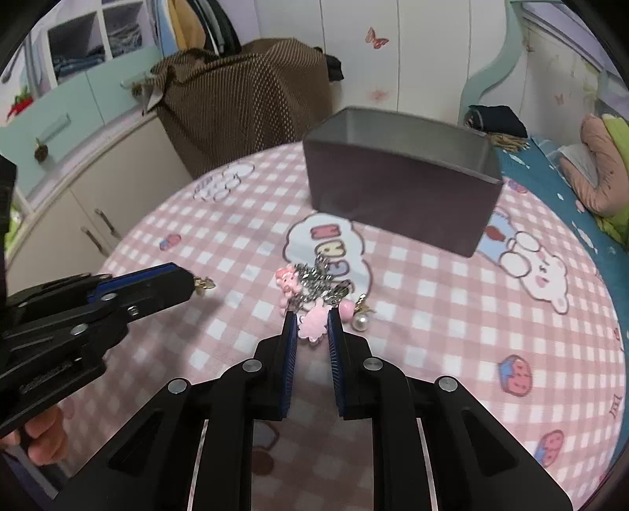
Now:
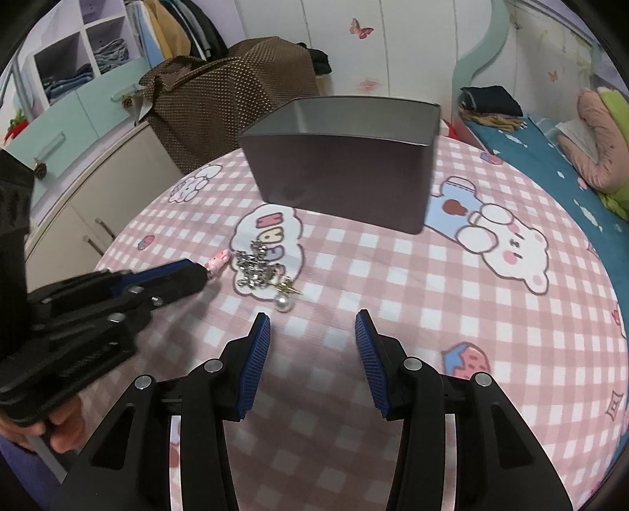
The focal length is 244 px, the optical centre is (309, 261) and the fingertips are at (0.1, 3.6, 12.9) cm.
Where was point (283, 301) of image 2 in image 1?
[363, 321]
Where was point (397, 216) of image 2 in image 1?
[456, 240]
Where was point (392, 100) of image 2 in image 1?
[436, 124]
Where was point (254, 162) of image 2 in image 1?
[312, 170]
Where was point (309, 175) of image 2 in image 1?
[369, 190]
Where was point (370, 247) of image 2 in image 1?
[432, 268]
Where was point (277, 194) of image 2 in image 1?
[330, 204]
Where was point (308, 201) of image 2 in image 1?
[365, 214]
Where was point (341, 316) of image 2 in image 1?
[417, 335]
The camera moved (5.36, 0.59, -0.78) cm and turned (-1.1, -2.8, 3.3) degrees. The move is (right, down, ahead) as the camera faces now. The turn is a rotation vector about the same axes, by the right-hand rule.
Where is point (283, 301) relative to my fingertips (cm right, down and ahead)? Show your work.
Match in image 1: (363, 321)
Lens distortion: small
With the camera's turn undone = (363, 321) rotated by (1.1, 2.8, -3.3) degrees = (379, 313)
Shift in x = 379 - 283 = 96 px
Pixels from centre = 379 - 309 = 70 px
Depth = (focal length * move right - pixels from centre * move ahead) / shift = (244 * 5.36 - 70 * (-0.78)) / 96 = (1307.84 - (-54.6)) / 96 = 1362.44 / 96 = 14.2 cm
Right of the camera = (x - centre x) * depth / focal length = (283 - 309) * 14.2 / 244 = -1.5 cm
Down from the camera = (y - centre y) * depth / focal length = (301 - 261) * 14.2 / 244 = 2.3 cm
From the fingertips = (right, down, depth) - fingertips = (-1.5, 2.3, 14.2) - (0.1, 3.6, 12.9) = (-1.6, -1.3, 1.3) cm
Between the fingers? no
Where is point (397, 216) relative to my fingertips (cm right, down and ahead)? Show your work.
Match in image 1: (456, 240)
Lens distortion: too large to triangulate
Depth ~ 15.5 cm
Right of the camera ~ 6.0 cm
Down from the camera ~ -3.1 cm
From the fingertips = (right, down, depth) - fingertips = (6.0, -3.1, 15.5) - (0.1, 3.6, 12.9) = (5.9, -6.7, 2.6) cm
Between the fingers? no
